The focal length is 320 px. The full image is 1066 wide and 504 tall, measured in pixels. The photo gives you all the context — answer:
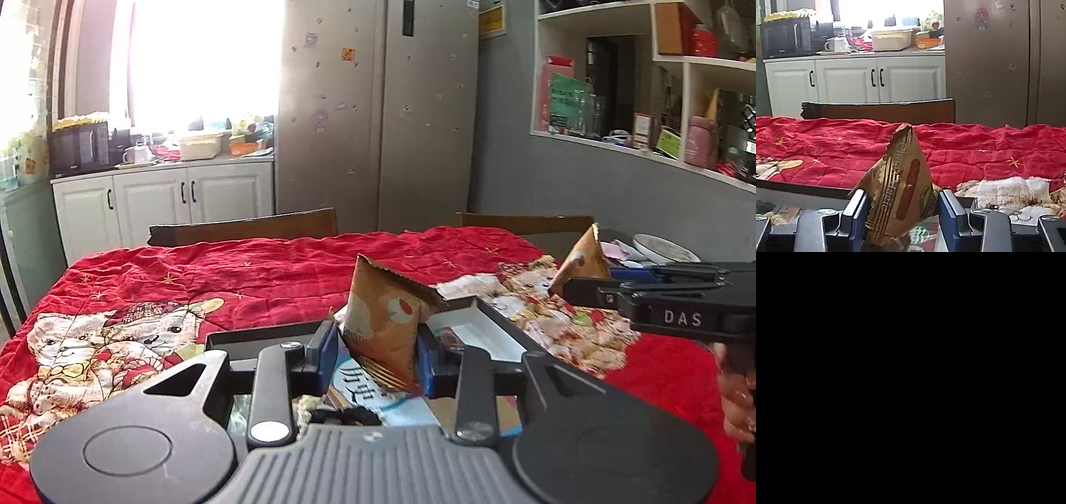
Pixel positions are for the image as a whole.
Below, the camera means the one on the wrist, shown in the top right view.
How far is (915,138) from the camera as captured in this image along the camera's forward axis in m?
0.142

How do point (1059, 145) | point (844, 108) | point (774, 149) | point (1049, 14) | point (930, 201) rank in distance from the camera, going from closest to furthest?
point (930, 201), point (1059, 145), point (774, 149), point (844, 108), point (1049, 14)

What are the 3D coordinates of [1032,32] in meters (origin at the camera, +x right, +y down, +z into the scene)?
(0.551, -0.420, 1.310)

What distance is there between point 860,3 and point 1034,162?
2145 millimetres

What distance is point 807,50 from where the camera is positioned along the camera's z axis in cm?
202.6

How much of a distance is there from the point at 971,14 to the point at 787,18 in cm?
131.2

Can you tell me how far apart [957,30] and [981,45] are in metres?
0.131

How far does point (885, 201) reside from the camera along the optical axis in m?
0.130

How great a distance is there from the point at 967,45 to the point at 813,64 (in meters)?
1.098

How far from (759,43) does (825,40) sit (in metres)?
0.577

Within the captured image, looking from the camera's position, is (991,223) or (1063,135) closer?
(991,223)

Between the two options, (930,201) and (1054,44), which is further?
(1054,44)

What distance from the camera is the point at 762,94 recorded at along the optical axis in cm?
231.5

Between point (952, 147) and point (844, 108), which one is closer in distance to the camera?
point (952, 147)

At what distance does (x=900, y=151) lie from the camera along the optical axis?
0.139 meters

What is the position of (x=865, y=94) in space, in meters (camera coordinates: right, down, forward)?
(-0.288, -0.201, 1.992)

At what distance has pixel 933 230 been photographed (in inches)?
13.83

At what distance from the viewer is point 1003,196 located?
0.417 metres

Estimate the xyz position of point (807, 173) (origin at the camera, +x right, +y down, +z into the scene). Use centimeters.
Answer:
(-17.6, 8.1, 51.3)

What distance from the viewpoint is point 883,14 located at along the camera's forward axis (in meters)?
2.268

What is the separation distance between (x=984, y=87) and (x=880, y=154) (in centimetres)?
99.5

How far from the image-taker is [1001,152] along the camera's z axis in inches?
21.38

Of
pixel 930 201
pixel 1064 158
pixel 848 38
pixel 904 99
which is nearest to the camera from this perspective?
pixel 930 201
